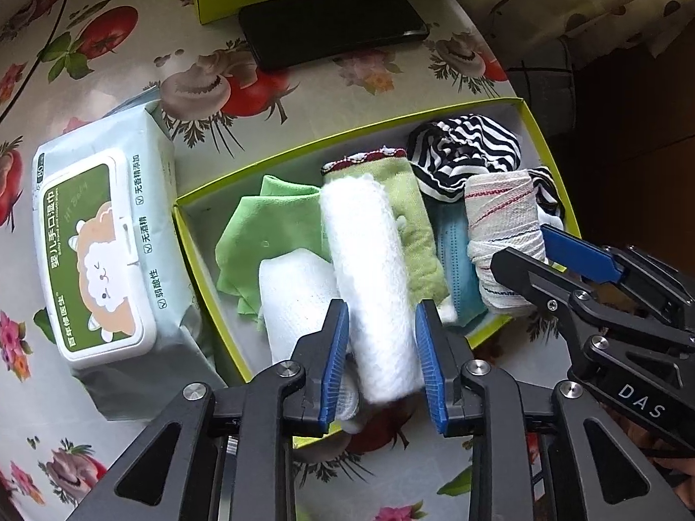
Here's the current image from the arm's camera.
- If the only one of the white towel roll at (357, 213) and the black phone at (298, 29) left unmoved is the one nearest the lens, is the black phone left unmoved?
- No
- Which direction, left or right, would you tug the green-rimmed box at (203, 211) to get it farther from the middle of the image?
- Left
